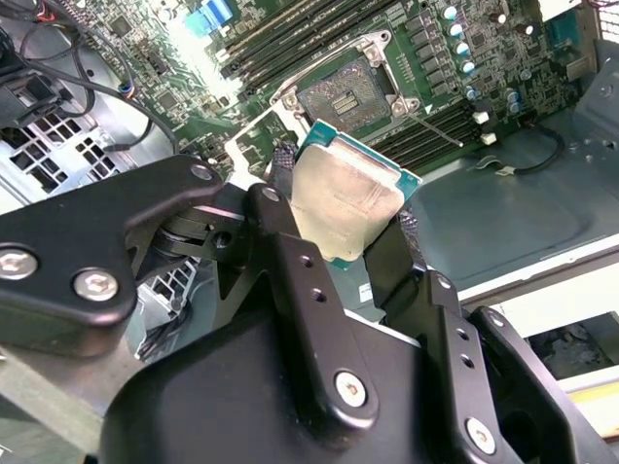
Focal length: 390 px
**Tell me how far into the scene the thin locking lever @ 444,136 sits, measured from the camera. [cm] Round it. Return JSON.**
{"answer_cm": 32}

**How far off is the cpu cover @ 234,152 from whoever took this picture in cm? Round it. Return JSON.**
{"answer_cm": 28}

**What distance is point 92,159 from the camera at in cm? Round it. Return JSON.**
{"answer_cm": 33}

